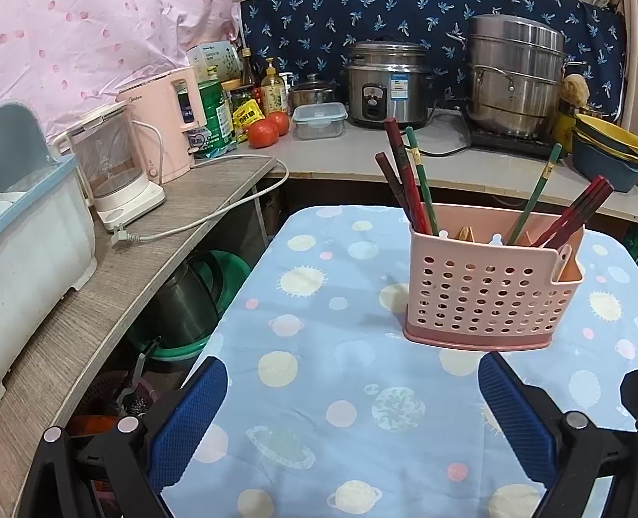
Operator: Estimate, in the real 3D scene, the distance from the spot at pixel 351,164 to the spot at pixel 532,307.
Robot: About 49.9 centimetres
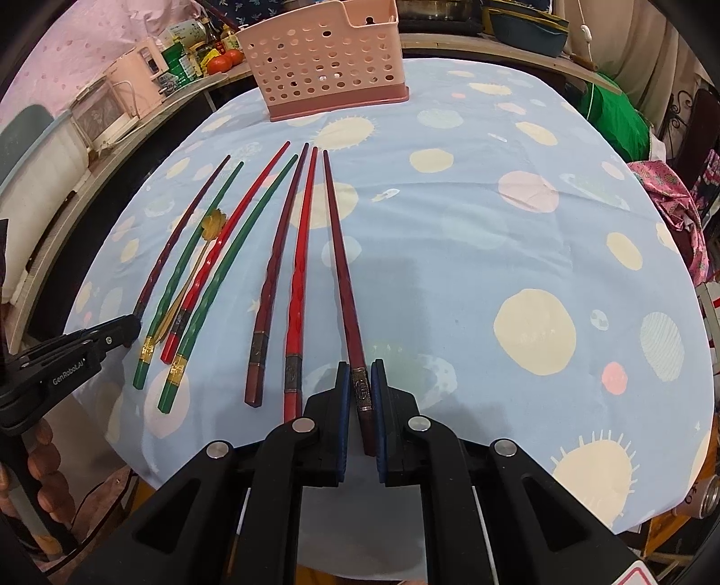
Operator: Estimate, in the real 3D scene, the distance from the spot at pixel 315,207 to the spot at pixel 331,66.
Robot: About 20.3 centimetres
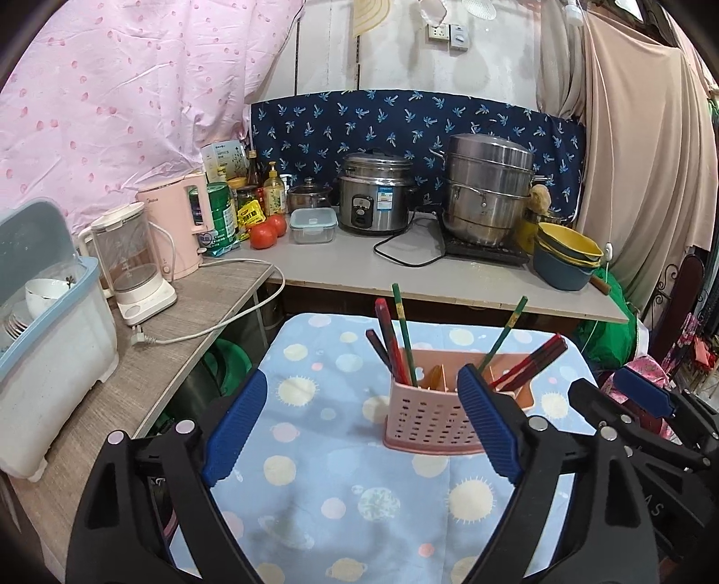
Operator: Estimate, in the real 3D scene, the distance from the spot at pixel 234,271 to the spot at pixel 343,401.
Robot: About 42.3 centimetres
